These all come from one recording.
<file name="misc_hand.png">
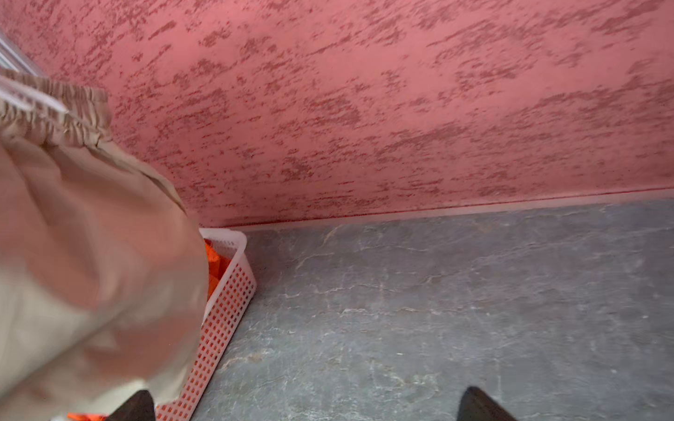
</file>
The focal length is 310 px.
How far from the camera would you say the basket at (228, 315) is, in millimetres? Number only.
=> 493
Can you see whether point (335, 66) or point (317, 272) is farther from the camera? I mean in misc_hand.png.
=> point (317, 272)
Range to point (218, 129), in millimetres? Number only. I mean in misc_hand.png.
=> 542
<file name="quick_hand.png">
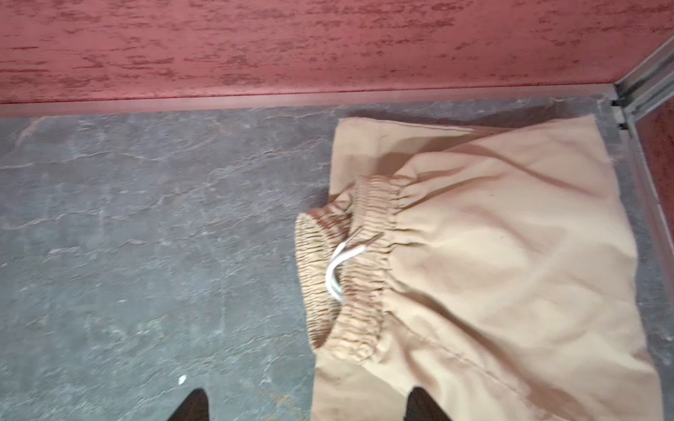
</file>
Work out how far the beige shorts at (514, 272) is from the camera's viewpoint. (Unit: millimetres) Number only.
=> 278
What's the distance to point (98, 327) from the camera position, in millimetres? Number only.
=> 281
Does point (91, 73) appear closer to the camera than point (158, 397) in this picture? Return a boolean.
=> false
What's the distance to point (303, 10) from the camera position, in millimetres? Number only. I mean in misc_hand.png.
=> 370
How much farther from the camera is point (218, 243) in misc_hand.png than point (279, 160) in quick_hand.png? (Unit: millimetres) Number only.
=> 203
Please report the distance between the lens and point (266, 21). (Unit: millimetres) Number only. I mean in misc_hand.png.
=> 389
